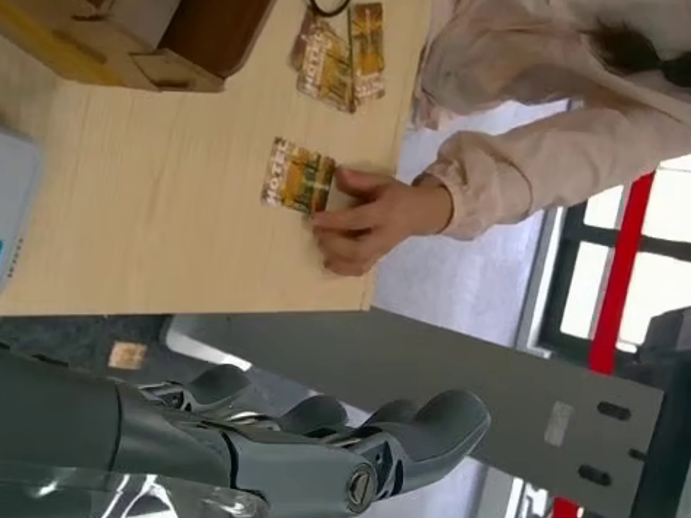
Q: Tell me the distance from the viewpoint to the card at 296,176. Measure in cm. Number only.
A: 52.7
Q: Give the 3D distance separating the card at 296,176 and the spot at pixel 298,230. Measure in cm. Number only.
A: 4.8
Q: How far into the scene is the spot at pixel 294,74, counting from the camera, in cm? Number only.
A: 50.0
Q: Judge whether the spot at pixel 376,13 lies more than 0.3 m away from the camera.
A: Yes.
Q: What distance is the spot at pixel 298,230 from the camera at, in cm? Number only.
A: 54.4
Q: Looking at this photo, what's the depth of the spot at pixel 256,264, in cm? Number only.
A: 50.6
